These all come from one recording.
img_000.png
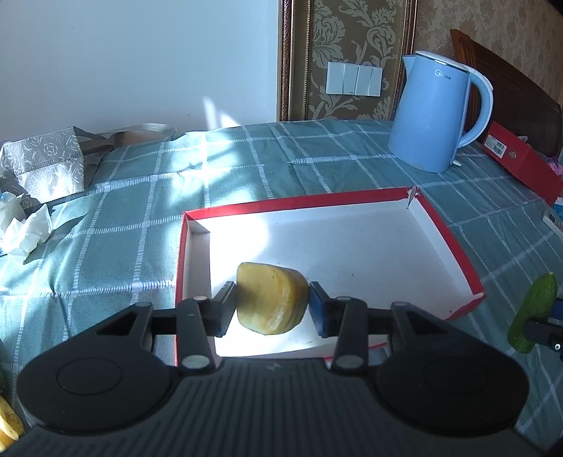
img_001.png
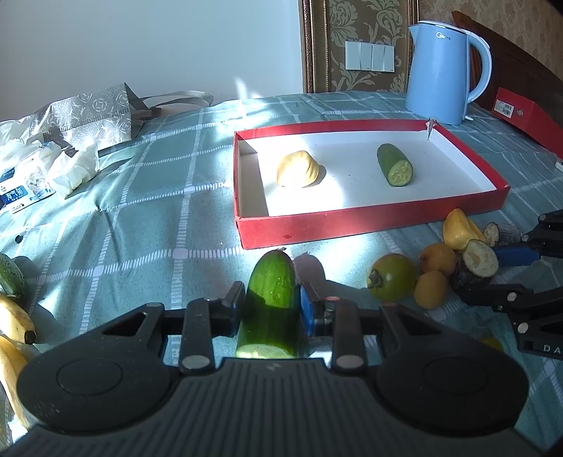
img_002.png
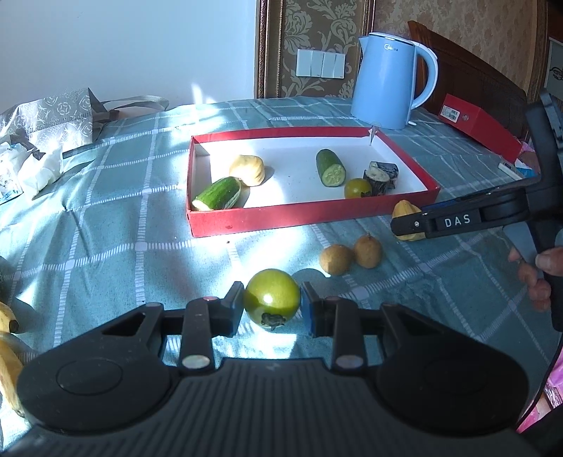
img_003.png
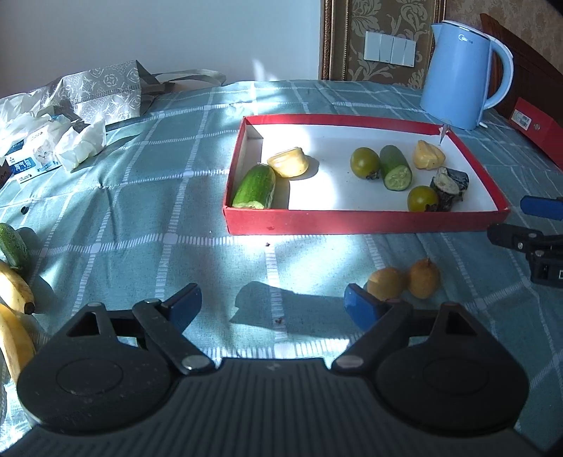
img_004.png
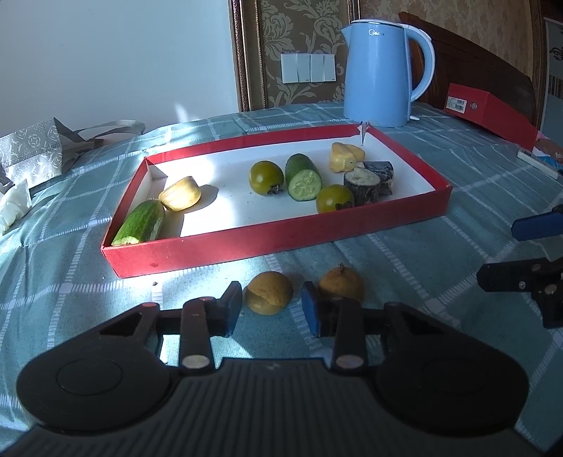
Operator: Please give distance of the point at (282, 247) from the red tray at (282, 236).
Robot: Around 1.3 cm.
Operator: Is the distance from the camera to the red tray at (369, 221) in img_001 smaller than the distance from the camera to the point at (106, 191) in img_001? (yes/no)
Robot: Yes.
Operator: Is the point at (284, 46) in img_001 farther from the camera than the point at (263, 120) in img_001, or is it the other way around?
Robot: The point at (284, 46) in img_001.
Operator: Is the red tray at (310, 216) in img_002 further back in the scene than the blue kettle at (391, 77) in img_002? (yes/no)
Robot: No.
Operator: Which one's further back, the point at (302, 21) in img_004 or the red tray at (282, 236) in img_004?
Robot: The point at (302, 21) in img_004.
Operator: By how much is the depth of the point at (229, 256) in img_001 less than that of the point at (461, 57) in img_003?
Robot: 13.0 cm.
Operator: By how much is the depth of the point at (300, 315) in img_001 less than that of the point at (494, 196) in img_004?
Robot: 12.6 cm.
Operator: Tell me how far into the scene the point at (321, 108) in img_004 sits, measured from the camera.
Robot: Around 58.8 cm.
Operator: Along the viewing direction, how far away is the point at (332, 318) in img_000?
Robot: Around 10.1 cm.
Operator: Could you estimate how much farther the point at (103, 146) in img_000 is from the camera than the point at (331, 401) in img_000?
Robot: Around 41.6 cm.
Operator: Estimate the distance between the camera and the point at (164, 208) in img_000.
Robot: Around 35.1 cm.
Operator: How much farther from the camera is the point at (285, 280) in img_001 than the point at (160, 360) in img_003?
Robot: 8.0 cm.
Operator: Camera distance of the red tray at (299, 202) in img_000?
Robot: Around 31.9 cm.
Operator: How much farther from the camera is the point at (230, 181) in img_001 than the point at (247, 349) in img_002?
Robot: 12.8 cm.
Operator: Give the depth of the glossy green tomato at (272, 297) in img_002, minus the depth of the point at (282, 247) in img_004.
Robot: -6.8 cm.
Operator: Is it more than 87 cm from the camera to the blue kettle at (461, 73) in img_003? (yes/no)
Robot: No.
